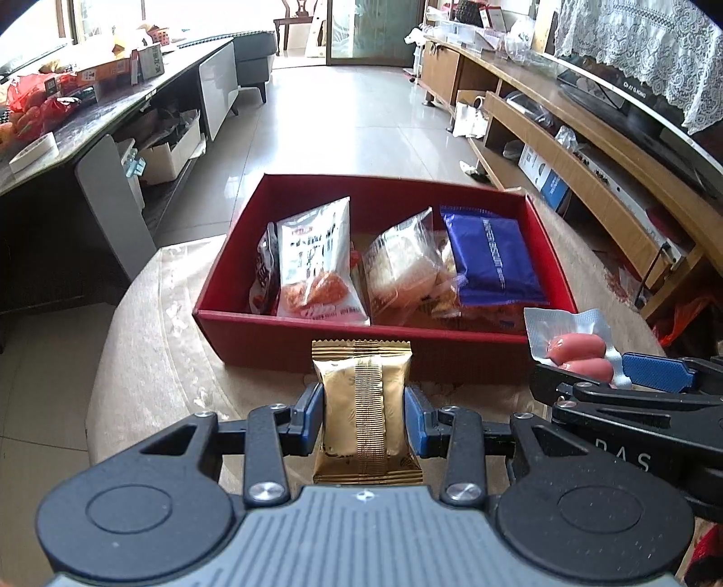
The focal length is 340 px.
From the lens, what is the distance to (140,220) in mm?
455

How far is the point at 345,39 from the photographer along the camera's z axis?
6.120 feet

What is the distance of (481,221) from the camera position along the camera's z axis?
27.0 cm

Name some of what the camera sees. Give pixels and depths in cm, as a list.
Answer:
- red box [279, 344]: 21.7 cm
- white-orange bag [316, 267]: 24.1 cm
- worktop [149, 361]: 24.5 cm
- gold snack packet [367, 413]: 13.9 cm

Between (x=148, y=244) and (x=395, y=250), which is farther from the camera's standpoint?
(x=148, y=244)

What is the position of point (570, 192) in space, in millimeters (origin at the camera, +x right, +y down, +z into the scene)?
(448, -266, 603)

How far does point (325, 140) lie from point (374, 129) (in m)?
0.219

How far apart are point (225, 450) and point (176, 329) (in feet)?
0.715

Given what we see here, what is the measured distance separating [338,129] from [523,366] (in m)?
1.189

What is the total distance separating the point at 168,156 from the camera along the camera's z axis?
1.993 ft

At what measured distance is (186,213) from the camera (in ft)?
2.558

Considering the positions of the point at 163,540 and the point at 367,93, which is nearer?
the point at 163,540

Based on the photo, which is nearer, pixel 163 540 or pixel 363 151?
pixel 163 540

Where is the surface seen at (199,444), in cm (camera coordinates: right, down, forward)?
(-4.2, 3.3, 7.3)

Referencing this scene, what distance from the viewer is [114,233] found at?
37.6 cm

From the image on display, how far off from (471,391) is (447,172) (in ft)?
2.928

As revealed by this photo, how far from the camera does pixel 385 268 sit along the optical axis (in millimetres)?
259

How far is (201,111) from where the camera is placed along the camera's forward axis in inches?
30.03
